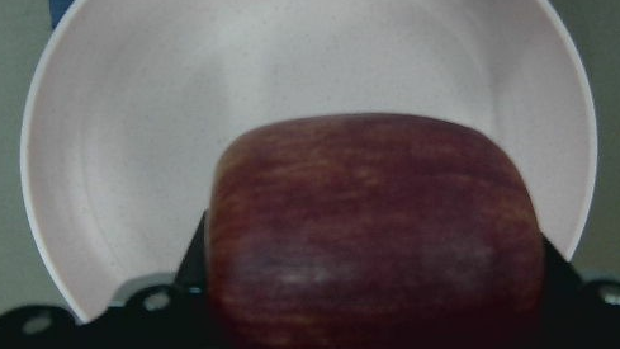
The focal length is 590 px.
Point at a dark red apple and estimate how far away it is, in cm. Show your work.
Pixel: (374, 240)
Endpoints: (207, 256), (542, 256)
Size in the image = 542 - 207 = 335 px
True size ≈ 6.6 cm
Distance from the camera = focal length * true size / size in the image = 590 * 6.6 / 335 = 11.6 cm
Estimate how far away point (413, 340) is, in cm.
10.8
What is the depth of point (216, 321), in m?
0.109
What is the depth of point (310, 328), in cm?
10.5
